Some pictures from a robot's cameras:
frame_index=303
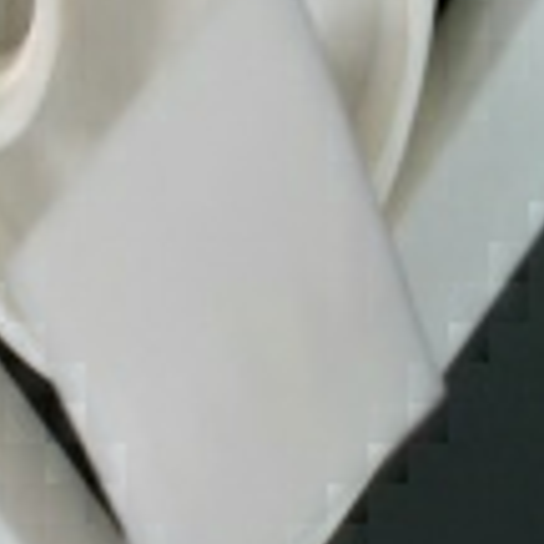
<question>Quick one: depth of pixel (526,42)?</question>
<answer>About 0.149 m.</answer>
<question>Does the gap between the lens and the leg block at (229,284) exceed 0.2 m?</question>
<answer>No.</answer>
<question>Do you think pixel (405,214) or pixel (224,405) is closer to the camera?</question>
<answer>Pixel (224,405).</answer>
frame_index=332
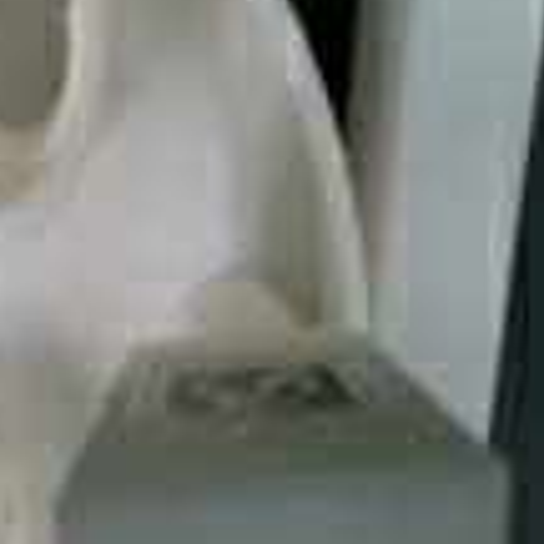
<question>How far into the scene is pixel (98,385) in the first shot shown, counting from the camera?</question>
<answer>About 0.088 m.</answer>
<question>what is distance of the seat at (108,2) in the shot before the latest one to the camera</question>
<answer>About 0.161 m.</answer>
